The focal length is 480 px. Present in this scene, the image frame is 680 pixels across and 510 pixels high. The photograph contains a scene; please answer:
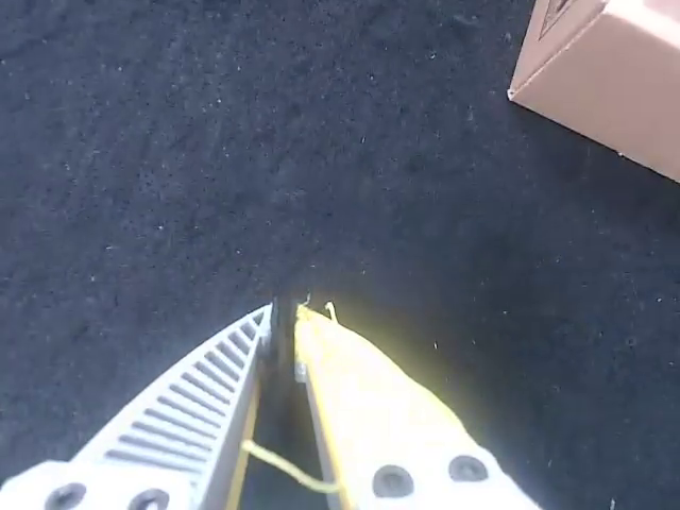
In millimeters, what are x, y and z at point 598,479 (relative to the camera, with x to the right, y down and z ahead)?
(87, 75, 156)

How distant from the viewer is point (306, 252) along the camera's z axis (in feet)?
0.516

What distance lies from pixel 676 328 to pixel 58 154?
21.8 centimetres

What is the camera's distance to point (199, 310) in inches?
5.78

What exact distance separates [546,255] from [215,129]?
0.123 meters

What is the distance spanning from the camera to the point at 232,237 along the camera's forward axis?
0.154 m

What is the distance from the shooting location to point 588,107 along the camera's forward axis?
17.5 cm

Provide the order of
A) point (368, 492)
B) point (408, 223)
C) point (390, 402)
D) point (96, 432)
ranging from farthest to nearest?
point (408, 223)
point (96, 432)
point (390, 402)
point (368, 492)

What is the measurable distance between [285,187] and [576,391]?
11.9cm

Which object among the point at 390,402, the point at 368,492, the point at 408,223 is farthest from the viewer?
the point at 408,223

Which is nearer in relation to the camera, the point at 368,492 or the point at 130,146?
the point at 368,492

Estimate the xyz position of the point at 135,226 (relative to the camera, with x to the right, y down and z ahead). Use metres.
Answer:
(-0.060, -0.007, 0.150)

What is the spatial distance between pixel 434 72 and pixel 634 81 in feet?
0.218

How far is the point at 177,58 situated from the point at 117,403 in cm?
11.3

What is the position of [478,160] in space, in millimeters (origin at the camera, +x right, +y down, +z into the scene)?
(55, -32, 177)

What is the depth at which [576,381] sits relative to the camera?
16.3 cm

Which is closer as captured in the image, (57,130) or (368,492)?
(368,492)

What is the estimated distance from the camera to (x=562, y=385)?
0.162 m

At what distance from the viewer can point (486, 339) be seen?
16.1 cm

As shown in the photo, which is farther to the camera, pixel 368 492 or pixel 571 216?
pixel 571 216

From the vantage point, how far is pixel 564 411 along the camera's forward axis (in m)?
0.160

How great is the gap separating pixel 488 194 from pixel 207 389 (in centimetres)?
12.2

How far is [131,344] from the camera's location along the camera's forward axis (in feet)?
0.465
